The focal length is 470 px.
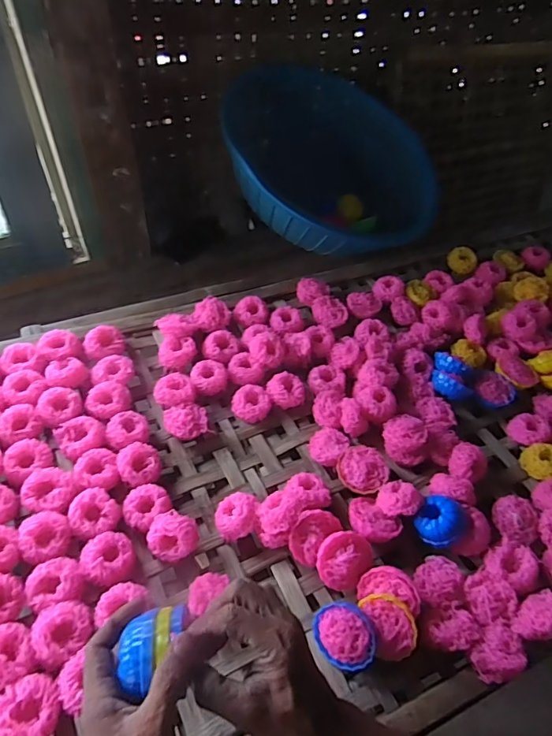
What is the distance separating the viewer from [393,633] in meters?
0.446

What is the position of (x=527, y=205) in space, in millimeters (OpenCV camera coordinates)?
(713, -461, 1325)

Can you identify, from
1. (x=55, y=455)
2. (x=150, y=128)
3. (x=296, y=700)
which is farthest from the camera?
(x=150, y=128)

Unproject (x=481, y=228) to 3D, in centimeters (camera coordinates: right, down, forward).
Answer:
(39.5, -26.9, 90.2)

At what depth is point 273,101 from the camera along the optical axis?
3.092ft

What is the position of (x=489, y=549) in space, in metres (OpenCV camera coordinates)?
(0.238, 0.203, 0.522)

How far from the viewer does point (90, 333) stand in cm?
66.0

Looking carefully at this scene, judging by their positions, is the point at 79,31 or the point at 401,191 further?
the point at 401,191

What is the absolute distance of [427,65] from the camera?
102.7cm

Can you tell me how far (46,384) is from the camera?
23.98 inches

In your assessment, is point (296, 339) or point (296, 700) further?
point (296, 339)

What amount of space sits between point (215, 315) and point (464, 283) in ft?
1.387

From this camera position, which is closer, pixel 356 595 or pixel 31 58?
pixel 356 595

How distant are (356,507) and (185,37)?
810 mm

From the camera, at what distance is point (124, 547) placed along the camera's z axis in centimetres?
50.0

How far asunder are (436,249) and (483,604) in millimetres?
648

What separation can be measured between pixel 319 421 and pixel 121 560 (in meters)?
0.292

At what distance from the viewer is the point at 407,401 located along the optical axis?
655 mm

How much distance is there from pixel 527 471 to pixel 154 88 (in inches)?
33.88

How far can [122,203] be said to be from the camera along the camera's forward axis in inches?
34.20

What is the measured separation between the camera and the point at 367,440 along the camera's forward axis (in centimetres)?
63.5

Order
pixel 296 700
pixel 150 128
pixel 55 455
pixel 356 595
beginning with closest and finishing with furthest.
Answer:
pixel 296 700, pixel 356 595, pixel 55 455, pixel 150 128

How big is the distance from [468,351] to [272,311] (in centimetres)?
30.7
